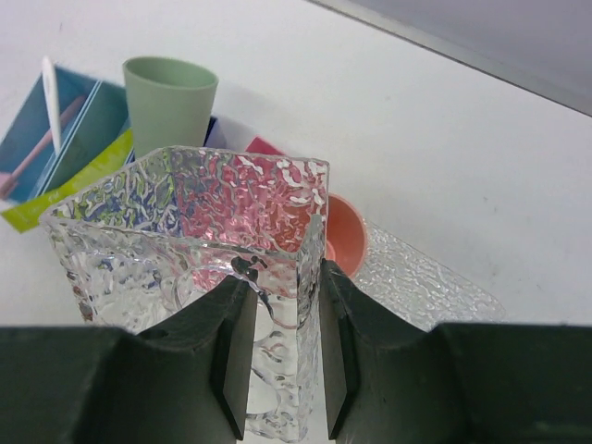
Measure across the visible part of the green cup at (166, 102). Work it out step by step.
True size ≈ 7.9 cm
Opposite edges: (129, 108), (214, 96)
Size in the image = √((214 - 129)² + (108 - 96)²) = 86 px
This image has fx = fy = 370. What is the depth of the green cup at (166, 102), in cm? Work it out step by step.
Depth = focal length × true size / size in the image = 370 × 7.9 / 86 = 34.0 cm
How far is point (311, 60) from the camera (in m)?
0.50
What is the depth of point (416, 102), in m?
0.48
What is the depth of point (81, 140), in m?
0.41
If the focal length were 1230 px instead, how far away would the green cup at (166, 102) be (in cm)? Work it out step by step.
Depth = focal length × true size / size in the image = 1230 × 7.9 / 86 = 113.0 cm
